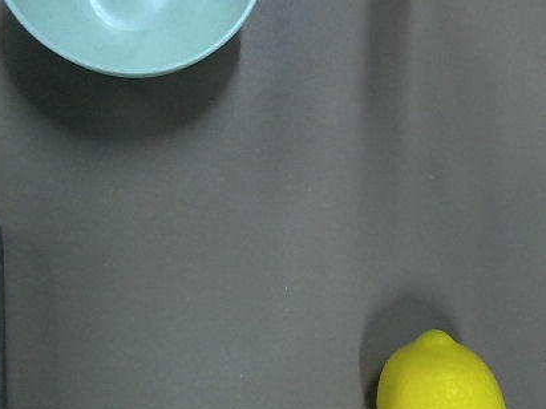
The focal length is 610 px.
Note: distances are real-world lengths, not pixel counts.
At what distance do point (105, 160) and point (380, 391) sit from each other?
19.5cm

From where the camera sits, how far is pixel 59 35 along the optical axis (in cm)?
30.9

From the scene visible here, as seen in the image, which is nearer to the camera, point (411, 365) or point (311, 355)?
point (411, 365)

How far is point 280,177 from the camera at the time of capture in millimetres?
357

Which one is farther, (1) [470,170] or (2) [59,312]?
(1) [470,170]

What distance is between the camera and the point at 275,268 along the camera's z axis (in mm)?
353

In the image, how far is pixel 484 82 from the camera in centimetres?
38.5

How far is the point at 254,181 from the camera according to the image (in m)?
0.354

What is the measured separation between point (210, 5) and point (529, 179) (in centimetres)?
22.0

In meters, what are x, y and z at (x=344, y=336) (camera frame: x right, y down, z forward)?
(0.041, 0.076, 0.358)

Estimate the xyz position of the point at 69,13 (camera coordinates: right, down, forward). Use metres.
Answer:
(-0.111, -0.104, 0.327)

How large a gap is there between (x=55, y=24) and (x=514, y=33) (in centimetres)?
27.7

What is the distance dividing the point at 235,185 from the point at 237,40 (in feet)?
0.280

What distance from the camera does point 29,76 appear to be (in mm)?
333

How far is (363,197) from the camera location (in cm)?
36.5

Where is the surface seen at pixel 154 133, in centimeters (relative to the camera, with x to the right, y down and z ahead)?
(-6.7, -4.0, 34.4)

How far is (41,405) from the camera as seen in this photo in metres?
0.324

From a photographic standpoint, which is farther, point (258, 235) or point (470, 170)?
point (470, 170)

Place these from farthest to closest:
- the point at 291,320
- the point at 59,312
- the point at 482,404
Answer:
the point at 291,320 > the point at 59,312 > the point at 482,404

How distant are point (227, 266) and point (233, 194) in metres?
0.041

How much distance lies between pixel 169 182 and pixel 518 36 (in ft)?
0.778

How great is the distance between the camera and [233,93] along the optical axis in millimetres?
355

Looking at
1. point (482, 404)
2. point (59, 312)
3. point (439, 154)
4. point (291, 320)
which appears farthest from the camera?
point (439, 154)
